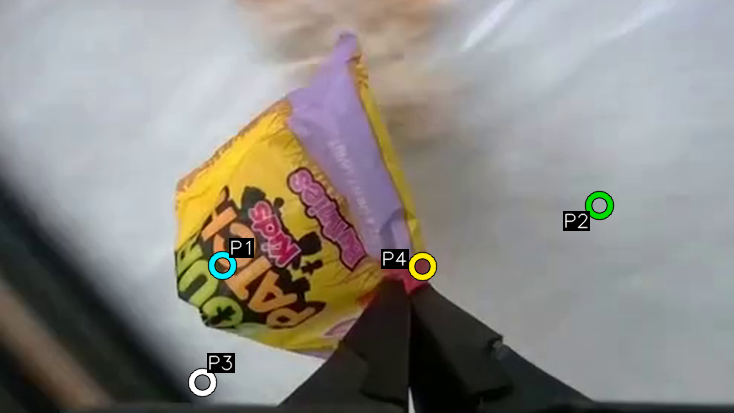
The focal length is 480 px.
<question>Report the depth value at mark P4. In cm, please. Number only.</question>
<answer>10.9</answer>
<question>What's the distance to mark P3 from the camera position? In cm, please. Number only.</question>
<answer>18.9</answer>
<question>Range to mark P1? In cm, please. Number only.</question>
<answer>10.6</answer>
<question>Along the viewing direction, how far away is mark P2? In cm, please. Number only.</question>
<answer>15.4</answer>
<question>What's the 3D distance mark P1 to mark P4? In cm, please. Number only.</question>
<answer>4.5</answer>
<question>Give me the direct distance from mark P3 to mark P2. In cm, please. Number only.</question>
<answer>16.1</answer>
